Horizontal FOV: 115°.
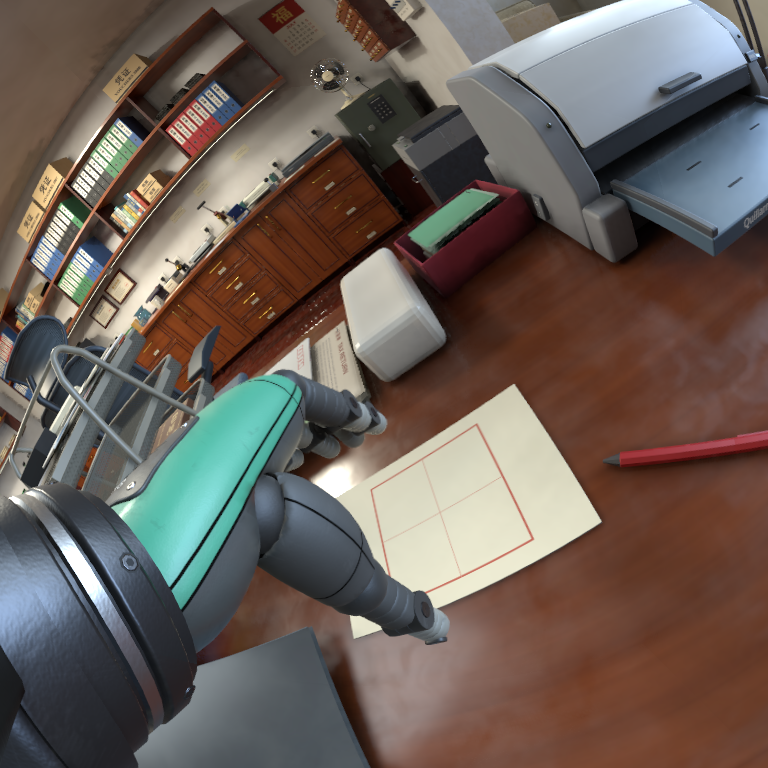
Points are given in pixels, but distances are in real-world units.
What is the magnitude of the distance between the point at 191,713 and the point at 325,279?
9.268ft

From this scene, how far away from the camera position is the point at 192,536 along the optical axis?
6.8 centimetres

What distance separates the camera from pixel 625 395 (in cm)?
23.9

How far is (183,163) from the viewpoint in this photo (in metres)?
2.440

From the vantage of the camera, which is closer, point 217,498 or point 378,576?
point 217,498

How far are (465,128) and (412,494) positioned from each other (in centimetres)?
179.7

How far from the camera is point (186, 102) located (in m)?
1.992

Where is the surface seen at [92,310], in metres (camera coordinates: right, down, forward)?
(-2.909, -0.734, 3.018)

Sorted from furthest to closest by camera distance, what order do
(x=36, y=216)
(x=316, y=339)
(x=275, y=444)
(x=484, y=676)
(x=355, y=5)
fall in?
(x=36, y=216) → (x=355, y=5) → (x=316, y=339) → (x=484, y=676) → (x=275, y=444)

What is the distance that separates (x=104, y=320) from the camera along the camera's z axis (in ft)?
10.229

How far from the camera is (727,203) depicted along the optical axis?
0.185 metres

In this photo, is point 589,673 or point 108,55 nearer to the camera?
point 589,673

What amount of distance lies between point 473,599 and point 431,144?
6.003 feet

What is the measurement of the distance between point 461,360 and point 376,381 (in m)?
0.107

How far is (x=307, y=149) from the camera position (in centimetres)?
226.5

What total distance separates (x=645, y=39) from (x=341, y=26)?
116.45 inches

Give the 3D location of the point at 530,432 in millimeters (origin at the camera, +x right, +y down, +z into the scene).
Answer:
(110, 36, 272)

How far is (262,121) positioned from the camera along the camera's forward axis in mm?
2371

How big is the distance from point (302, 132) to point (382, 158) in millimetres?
768

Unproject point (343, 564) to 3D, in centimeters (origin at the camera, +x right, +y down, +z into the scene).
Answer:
(-1.1, 5.0, 9.9)

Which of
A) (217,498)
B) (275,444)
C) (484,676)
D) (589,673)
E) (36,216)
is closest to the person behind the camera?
(217,498)

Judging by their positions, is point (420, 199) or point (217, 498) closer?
point (217, 498)

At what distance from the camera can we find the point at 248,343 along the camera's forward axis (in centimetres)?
305.3
